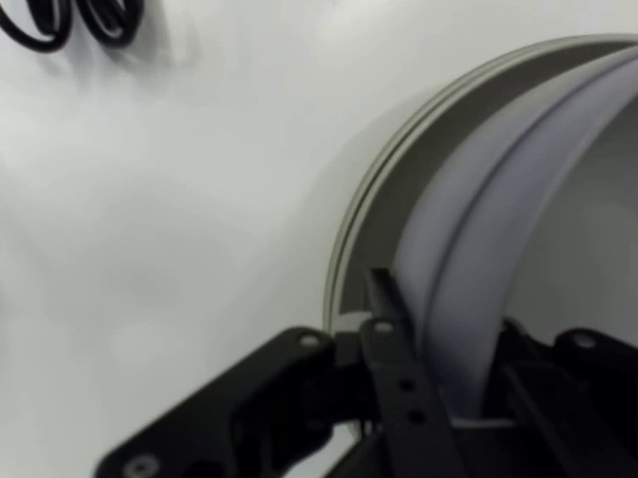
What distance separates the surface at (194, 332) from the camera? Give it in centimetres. 24.2 cm or so.
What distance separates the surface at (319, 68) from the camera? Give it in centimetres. 22.7 cm or so.
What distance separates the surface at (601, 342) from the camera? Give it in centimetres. 12.0 cm or so.
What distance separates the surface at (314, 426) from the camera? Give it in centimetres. 12.2 cm or so.
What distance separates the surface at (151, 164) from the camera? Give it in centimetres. 22.3 cm or so.
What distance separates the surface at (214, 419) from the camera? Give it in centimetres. 9.4 cm or so.
